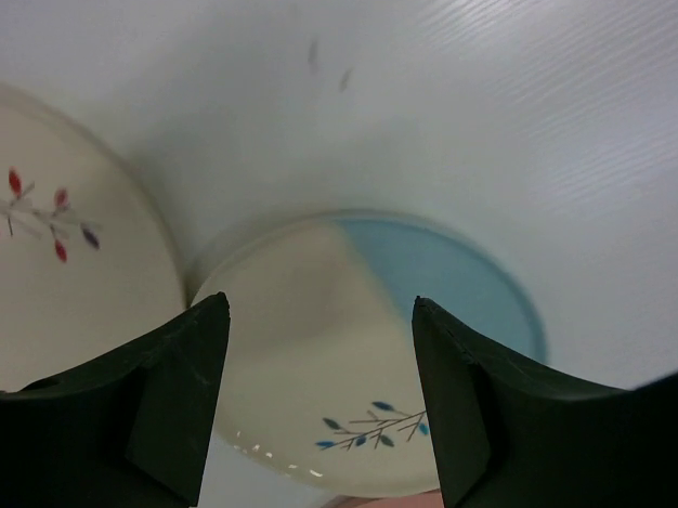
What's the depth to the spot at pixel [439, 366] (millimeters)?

The distance from the camera to the spot at pixel [439, 366] is 108 mm.

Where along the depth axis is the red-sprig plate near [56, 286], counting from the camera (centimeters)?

From where the picture was taken, the red-sprig plate near [56, 286] is about 23.6 cm away.

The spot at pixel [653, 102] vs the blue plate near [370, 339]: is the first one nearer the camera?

yes

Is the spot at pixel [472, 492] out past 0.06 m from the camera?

yes

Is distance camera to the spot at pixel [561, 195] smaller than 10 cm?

no

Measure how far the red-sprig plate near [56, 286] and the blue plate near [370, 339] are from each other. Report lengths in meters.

Straight-line distance, the red-sprig plate near [56, 286] to the blue plate near [370, 339]: 0.178 m.

